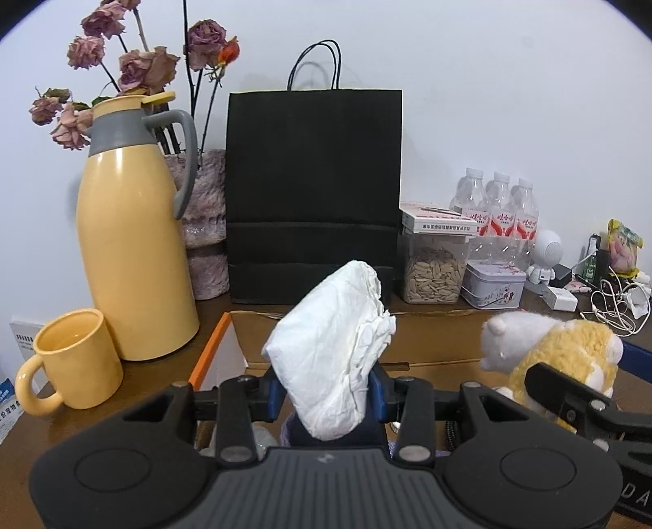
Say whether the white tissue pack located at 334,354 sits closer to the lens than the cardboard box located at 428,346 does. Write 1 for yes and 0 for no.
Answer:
1
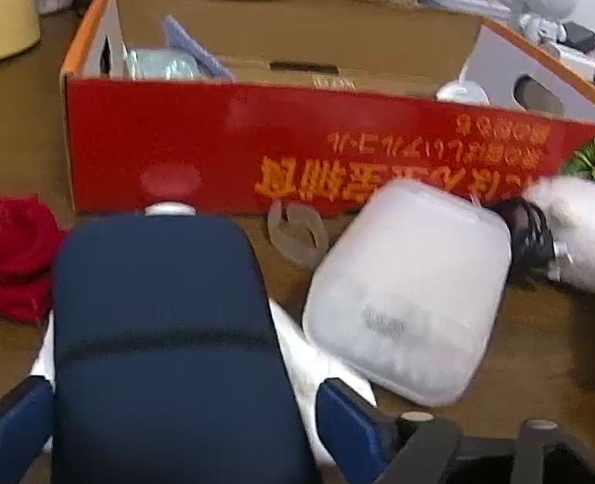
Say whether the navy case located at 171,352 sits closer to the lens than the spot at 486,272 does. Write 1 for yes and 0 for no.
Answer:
1
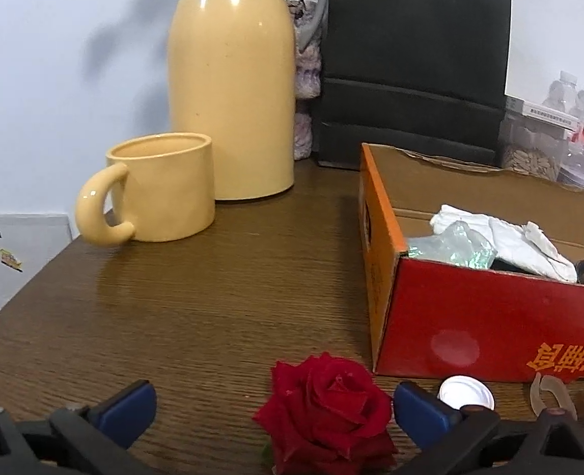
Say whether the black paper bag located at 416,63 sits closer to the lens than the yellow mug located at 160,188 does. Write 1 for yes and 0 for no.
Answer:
0
